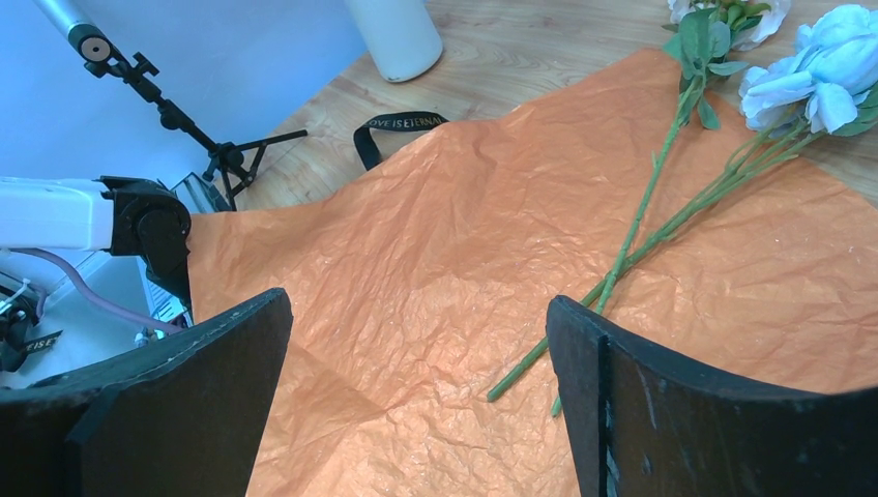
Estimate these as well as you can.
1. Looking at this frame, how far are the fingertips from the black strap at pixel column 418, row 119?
42.7 cm
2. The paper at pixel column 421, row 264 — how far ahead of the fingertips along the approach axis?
16.3 cm
